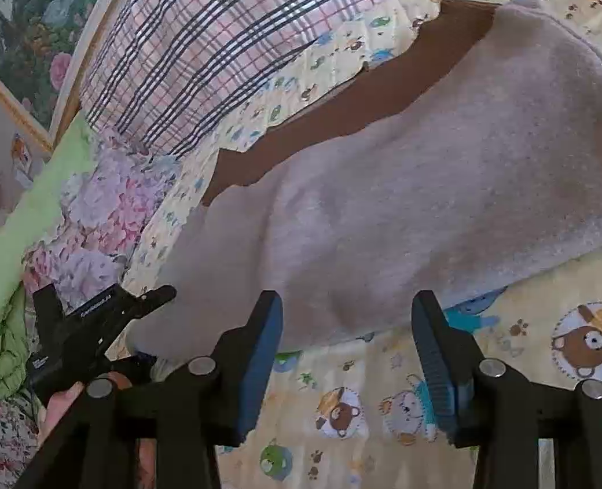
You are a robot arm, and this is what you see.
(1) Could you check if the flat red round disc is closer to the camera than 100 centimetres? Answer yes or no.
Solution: This photo doesn't show any flat red round disc.
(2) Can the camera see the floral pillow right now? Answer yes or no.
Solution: yes
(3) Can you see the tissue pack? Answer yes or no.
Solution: no
